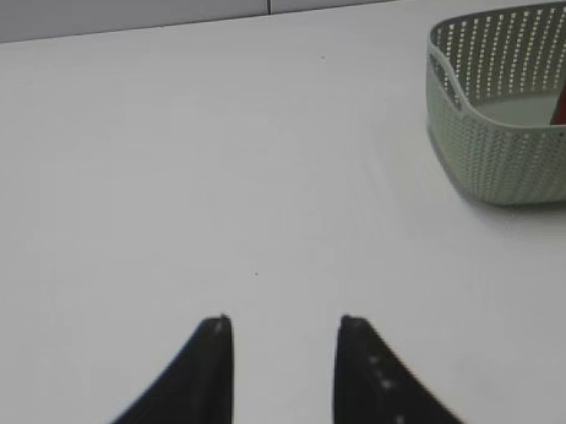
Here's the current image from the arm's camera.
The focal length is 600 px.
> the camera and the spot at (321,96) less than 50 in apart?
yes
> the camera and the spot at (134,125) less than 14 in apart?
no
> the camera and the spot at (463,325) less than 7 in apart?
no
> the camera and the spot at (310,330) less than 10 in apart?
no
> the camera and the spot at (212,113) less than 8.6 in apart?
no
> the camera and the spot at (422,368) less than 6.7 in apart?
no
> Find the depth of the spot at (515,112).
Maybe 20.9 in.
